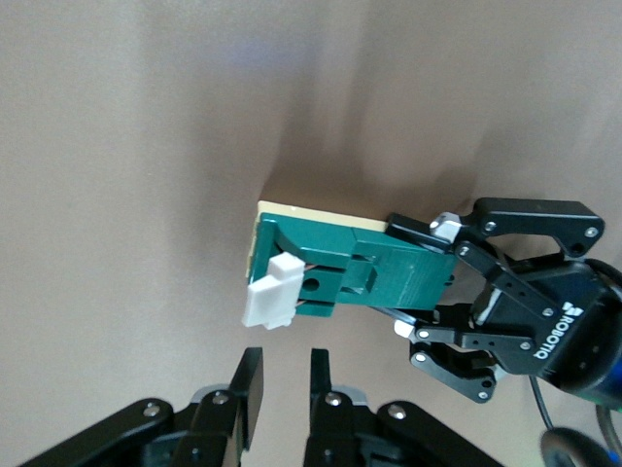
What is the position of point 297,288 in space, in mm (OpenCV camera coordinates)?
(-7, 25, 177)

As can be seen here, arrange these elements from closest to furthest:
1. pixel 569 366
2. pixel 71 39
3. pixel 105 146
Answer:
pixel 71 39 < pixel 105 146 < pixel 569 366

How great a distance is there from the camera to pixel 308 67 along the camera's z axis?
185 millimetres

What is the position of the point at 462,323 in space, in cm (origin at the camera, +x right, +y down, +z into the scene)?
(9.0, 5.4, 22.8)

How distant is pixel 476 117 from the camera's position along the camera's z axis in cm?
20.8

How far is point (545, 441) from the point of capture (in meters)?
0.319

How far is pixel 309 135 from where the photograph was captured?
20.1 centimetres

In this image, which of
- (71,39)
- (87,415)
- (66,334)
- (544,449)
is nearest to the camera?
(71,39)

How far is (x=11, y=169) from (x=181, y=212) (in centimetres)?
8.4

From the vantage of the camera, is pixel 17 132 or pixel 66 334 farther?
pixel 66 334

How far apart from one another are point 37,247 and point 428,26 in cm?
23.8

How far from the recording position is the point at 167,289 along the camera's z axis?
9.12 inches

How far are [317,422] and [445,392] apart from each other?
24.6cm

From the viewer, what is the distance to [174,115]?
186mm

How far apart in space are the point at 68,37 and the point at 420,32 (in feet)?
0.535

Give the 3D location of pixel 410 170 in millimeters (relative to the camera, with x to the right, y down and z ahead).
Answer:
(56, -37, 218)

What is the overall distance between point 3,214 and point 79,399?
0.143 metres

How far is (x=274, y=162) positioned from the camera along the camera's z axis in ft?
0.671

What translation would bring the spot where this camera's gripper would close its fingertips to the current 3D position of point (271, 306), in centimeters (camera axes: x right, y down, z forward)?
(-0.8, -2.7, 0.8)

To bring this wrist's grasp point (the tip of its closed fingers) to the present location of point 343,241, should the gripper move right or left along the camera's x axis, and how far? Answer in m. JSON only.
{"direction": "right", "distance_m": 0.026}

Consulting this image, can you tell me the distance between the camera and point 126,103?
0.593 feet

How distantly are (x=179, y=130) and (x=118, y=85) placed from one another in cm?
3.3

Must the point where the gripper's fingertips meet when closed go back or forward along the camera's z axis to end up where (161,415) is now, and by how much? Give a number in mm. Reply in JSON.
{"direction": "back", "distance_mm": 55}

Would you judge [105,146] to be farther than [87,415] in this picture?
No

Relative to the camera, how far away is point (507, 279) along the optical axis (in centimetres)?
20.1

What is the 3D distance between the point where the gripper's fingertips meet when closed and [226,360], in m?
0.116

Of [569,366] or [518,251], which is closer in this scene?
[569,366]
